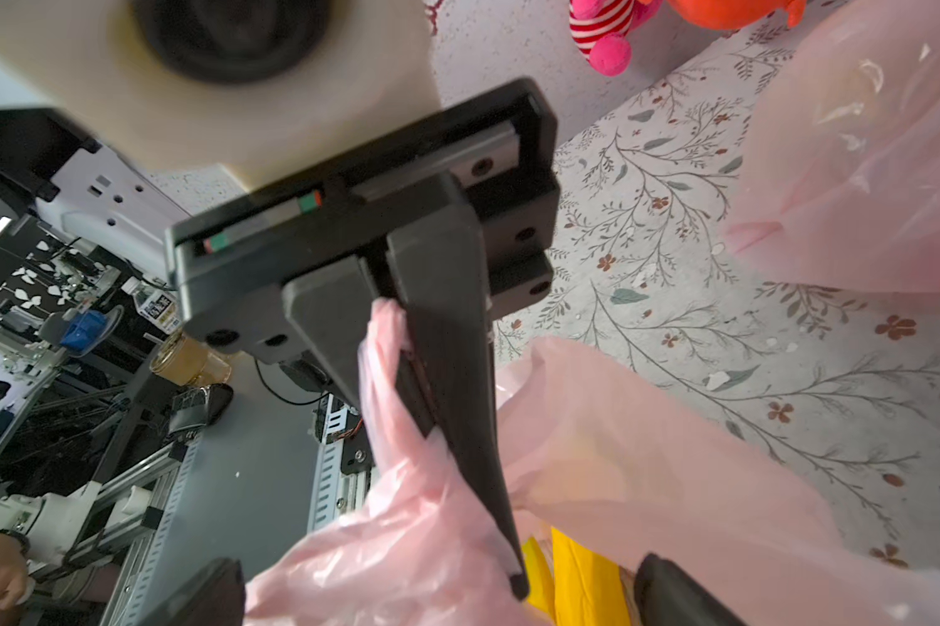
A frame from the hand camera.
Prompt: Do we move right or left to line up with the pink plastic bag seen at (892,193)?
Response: right

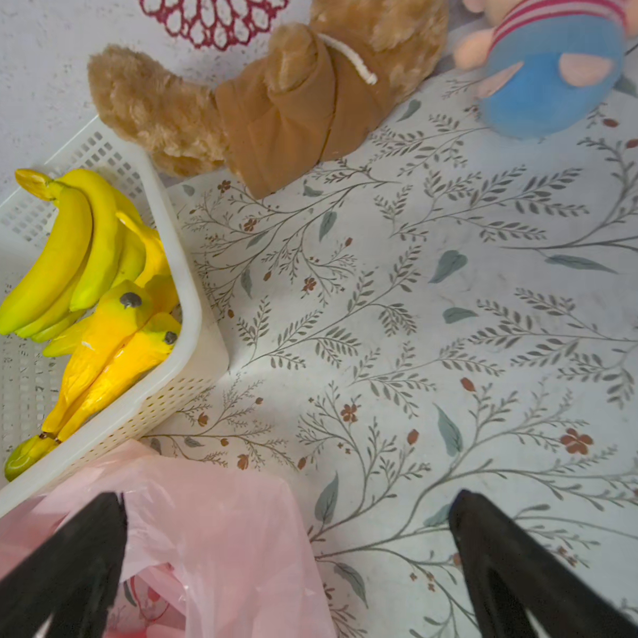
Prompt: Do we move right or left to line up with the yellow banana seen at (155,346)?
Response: left

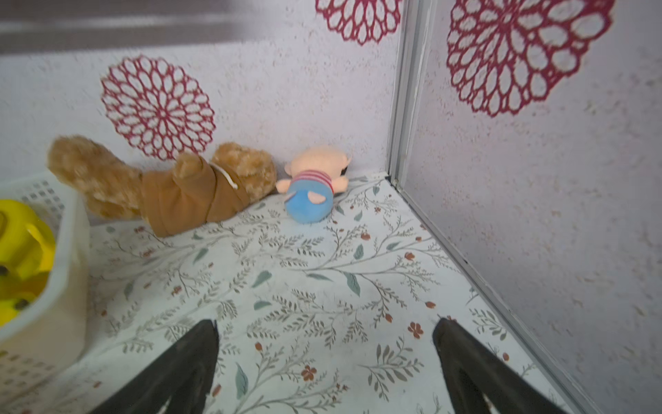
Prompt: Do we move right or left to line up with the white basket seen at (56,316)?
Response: left

